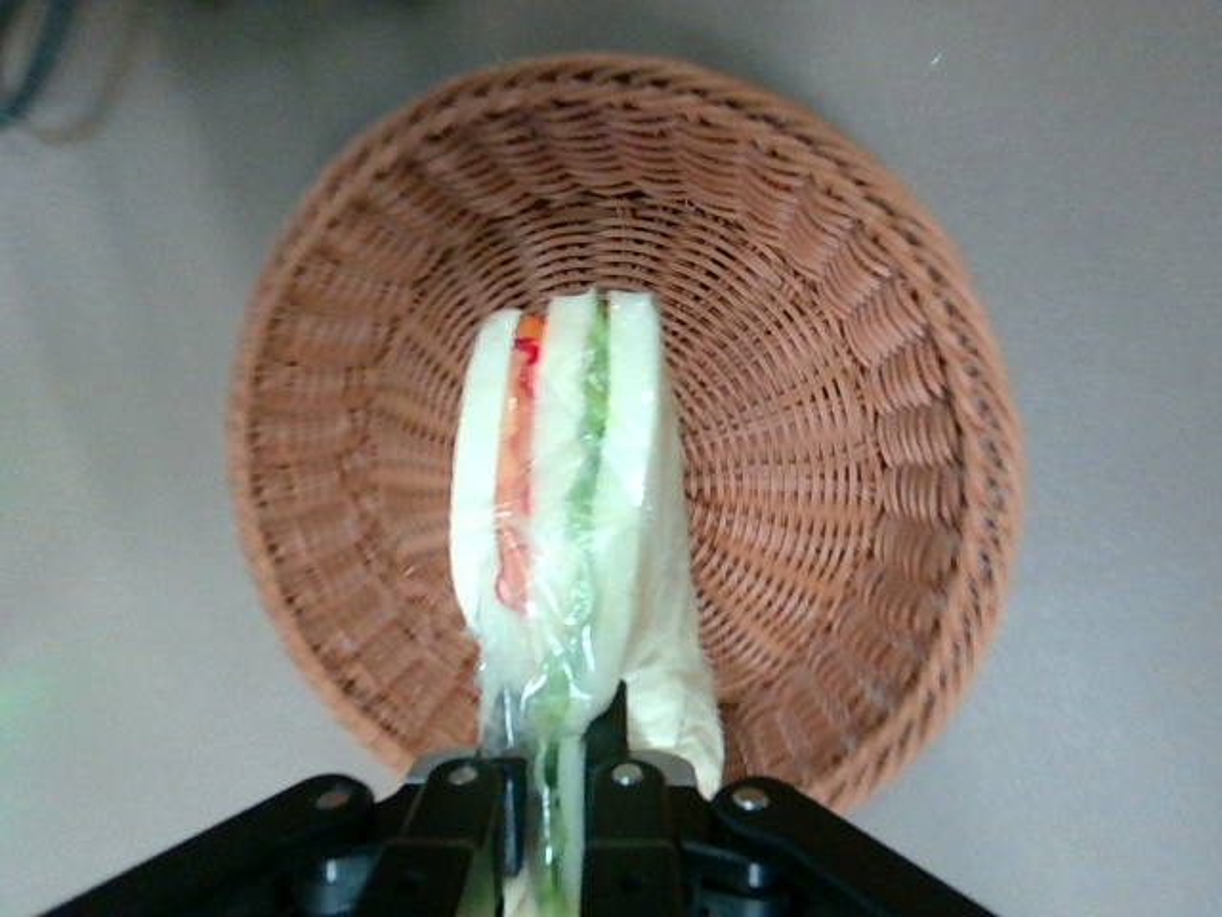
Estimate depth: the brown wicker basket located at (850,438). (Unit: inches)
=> The camera is 10.8 in from the brown wicker basket located at (850,438).
